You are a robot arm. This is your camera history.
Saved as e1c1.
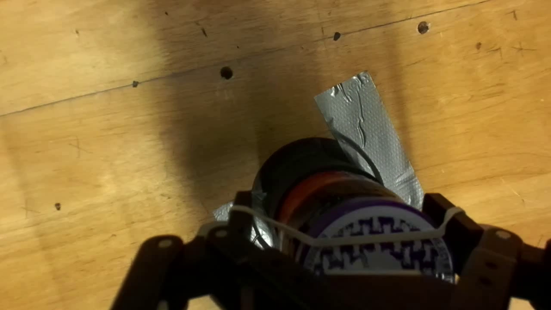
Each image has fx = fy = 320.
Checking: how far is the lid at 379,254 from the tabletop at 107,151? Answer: 0.213 meters
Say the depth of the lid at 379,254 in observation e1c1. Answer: 0.130 meters
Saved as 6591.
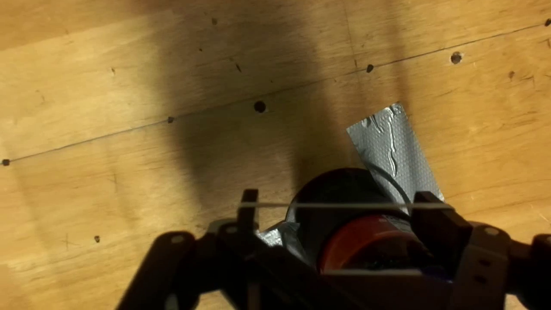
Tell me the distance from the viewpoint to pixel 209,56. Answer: 0.236 meters
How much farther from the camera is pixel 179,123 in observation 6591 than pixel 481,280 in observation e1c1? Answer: 0.159 meters
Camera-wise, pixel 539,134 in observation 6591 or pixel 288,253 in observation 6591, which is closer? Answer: pixel 288,253 in observation 6591
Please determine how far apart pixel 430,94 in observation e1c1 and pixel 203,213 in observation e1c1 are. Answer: 0.209 meters
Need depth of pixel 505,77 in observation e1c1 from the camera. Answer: 0.262 meters
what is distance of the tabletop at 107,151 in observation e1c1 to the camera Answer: 0.245 meters
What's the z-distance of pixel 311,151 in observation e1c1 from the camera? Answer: 0.244 meters
